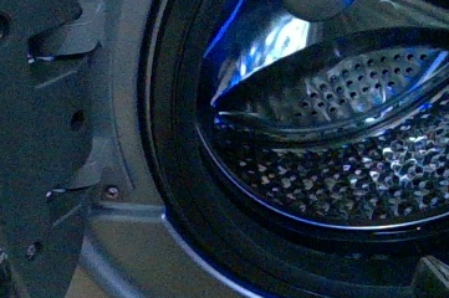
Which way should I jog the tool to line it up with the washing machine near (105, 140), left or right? left
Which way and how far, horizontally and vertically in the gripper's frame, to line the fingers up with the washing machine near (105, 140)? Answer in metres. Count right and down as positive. (-0.047, 0.075)
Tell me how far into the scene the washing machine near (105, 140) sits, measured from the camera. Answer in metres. 0.325
